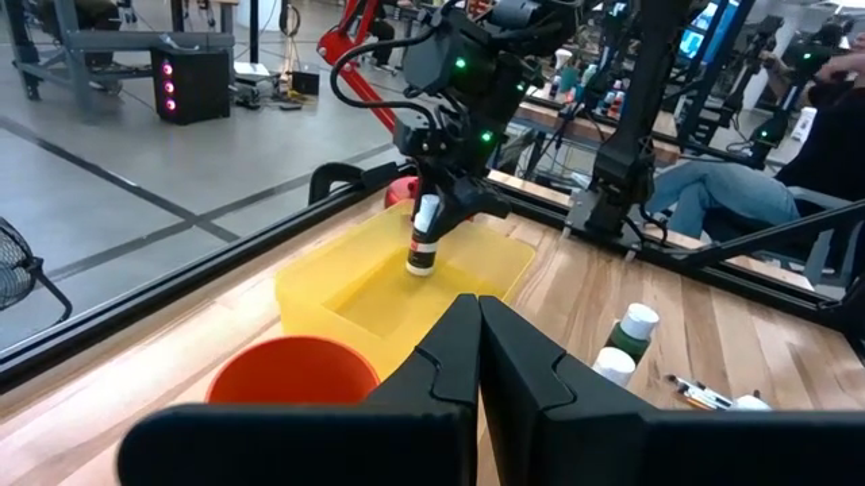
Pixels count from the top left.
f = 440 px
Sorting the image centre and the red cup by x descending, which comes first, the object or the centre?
The centre
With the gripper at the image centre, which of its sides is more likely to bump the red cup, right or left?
Left
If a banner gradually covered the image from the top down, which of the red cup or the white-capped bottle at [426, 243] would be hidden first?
The white-capped bottle
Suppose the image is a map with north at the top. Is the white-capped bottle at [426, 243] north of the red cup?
Yes
